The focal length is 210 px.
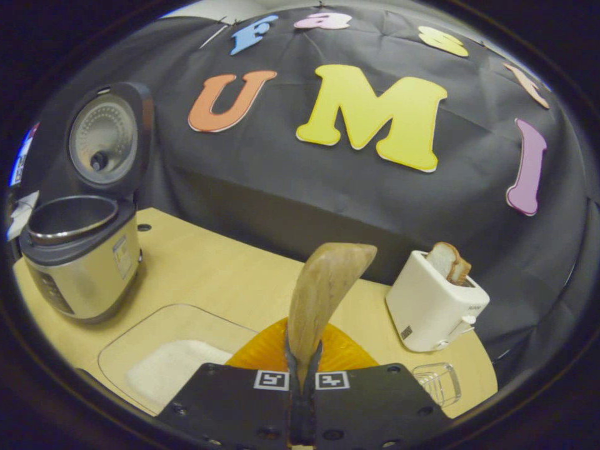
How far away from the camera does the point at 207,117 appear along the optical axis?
59.0 centimetres

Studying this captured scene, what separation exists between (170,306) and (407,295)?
1.451 feet

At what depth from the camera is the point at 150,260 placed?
37.8 cm

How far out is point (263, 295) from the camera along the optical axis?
37.0 cm

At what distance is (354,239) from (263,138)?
1.315 feet

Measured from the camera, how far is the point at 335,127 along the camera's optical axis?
18.18 inches

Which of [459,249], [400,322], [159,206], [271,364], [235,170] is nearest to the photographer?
[271,364]

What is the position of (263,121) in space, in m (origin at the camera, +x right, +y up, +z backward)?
(-0.105, 0.348, -0.529)

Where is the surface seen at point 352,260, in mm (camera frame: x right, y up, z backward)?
(24, -18, -92)

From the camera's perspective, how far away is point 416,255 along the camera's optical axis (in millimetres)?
379

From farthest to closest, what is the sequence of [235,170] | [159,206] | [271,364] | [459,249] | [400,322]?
[159,206]
[235,170]
[459,249]
[400,322]
[271,364]

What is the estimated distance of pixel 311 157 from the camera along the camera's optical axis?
0.49m

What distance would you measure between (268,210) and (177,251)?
27.4 centimetres

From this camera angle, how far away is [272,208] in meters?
0.55

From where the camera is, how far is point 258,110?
1.744 feet

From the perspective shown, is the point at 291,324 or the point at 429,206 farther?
the point at 429,206

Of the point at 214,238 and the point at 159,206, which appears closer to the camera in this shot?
the point at 214,238

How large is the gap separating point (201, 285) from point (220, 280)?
0.147 ft

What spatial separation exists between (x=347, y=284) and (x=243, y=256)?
1.483 feet

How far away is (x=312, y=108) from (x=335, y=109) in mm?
64

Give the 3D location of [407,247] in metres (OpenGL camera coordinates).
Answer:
(0.263, -0.057, -0.450)

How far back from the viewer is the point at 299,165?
0.51m

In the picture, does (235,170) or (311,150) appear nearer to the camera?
(311,150)
